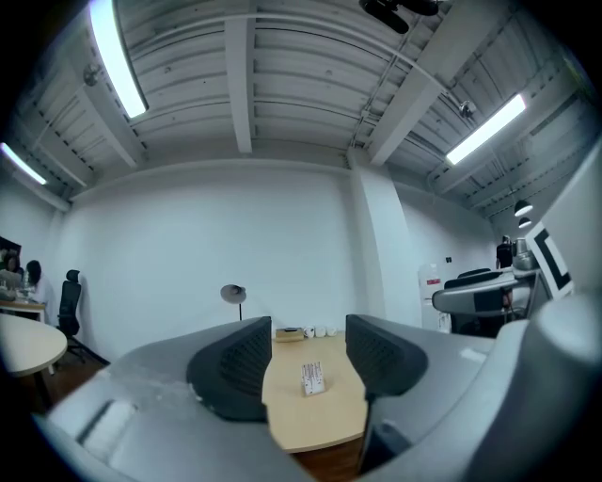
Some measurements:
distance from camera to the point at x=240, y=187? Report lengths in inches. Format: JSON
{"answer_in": 55.7}
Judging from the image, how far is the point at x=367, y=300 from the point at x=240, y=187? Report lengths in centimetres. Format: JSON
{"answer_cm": 180.5}
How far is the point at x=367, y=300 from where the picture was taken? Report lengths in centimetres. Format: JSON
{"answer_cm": 134.6}
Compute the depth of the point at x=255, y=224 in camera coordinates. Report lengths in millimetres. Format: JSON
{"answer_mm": 1341}
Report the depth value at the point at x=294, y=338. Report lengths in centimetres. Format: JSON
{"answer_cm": 101.7}
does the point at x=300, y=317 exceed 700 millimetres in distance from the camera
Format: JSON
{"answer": true}
